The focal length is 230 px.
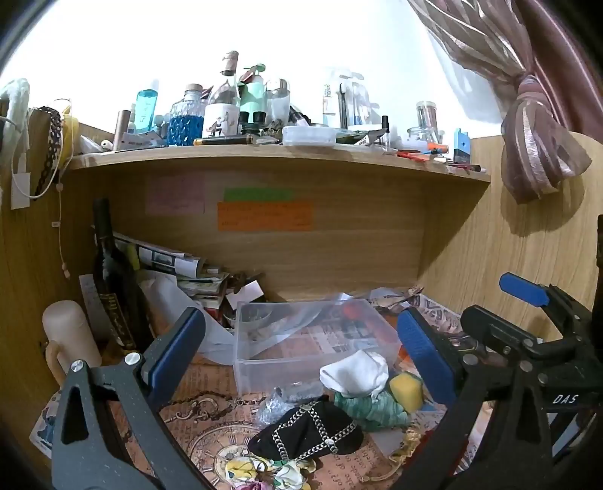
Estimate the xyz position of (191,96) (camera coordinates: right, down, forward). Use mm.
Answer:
(-162, -218, 265)

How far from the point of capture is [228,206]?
0.47 m

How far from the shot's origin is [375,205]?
52.2 centimetres

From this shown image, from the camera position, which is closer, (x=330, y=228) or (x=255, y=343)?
(x=255, y=343)

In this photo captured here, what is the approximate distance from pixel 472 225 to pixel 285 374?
0.45 meters

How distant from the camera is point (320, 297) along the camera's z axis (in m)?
0.55

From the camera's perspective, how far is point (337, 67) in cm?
38.9

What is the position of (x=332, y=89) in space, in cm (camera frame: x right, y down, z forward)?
(6.7, -31.9, 40.2)

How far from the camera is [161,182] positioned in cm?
42.0

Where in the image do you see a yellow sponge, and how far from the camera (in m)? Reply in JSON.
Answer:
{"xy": [406, 390], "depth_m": 0.217}

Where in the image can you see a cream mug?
(69,339)

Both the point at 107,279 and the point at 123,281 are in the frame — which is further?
the point at 123,281

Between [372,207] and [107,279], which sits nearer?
[107,279]

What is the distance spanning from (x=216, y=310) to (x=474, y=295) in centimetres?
52.4

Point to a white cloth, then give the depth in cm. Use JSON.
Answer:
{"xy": [356, 372], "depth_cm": 23.0}

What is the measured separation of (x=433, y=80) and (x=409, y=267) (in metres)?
0.56

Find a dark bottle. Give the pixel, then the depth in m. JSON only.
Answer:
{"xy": [112, 286], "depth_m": 0.239}

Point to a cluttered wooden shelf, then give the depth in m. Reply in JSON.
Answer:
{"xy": [263, 154], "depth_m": 0.256}

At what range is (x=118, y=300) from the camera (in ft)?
0.80

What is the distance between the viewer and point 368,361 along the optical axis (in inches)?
9.44

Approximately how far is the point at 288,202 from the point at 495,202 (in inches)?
16.94

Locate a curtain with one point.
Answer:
(534, 124)

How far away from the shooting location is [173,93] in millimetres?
393
